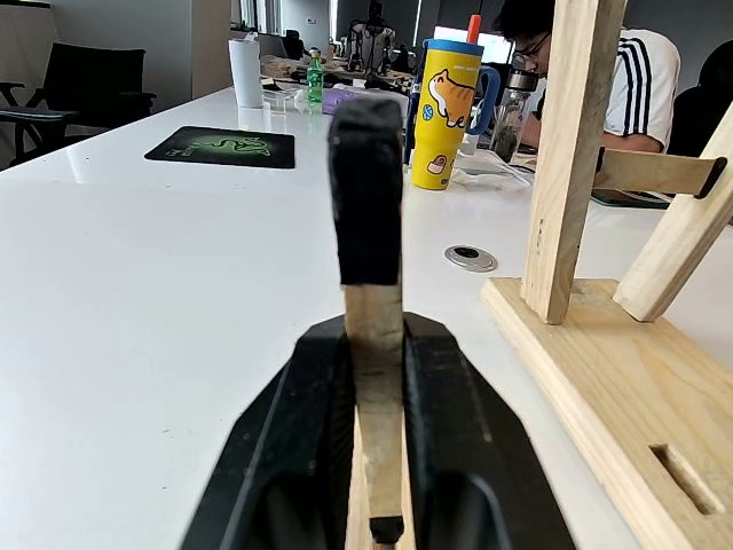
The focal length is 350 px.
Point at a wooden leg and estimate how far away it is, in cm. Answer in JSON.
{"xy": [586, 28], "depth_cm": 17.9}
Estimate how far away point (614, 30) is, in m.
0.18
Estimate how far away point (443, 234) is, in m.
0.45
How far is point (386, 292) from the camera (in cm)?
7.0
